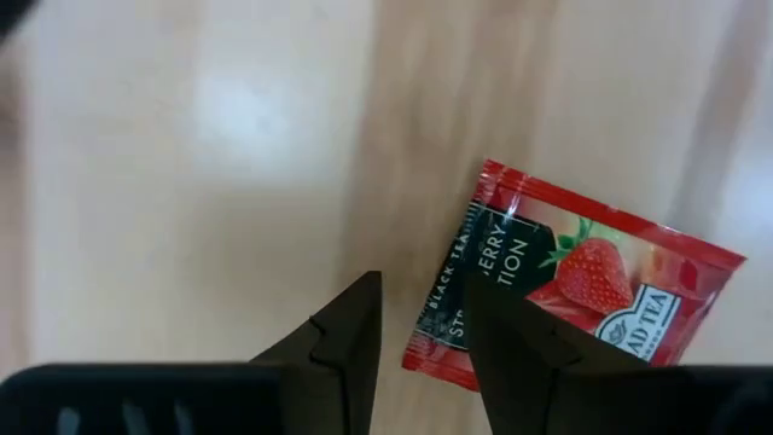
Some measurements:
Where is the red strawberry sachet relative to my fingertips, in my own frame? Right 0.055 m, up 0.004 m, forward 0.002 m
